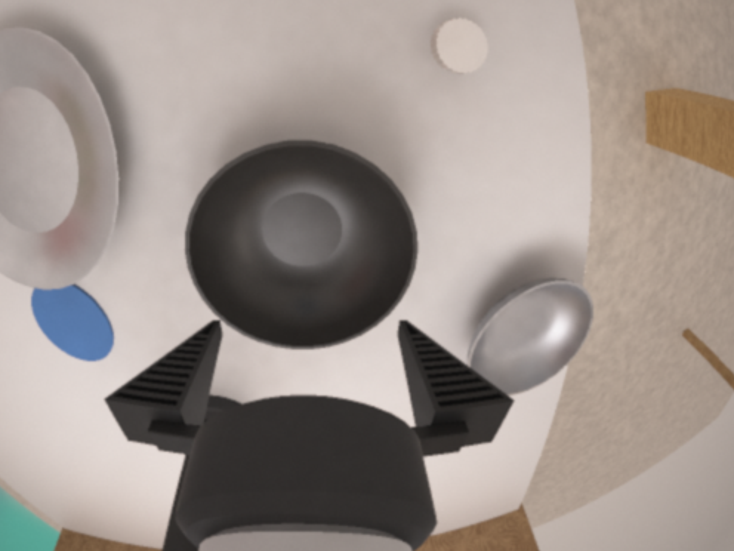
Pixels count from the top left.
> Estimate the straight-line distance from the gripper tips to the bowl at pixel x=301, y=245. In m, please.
0.115
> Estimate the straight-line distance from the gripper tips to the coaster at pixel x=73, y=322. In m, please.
0.283
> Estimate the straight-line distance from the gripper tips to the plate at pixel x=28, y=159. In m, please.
0.271
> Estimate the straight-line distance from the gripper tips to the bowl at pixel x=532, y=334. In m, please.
0.276
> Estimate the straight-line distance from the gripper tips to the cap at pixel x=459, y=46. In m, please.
0.197
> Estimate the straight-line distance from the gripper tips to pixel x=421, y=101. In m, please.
0.169
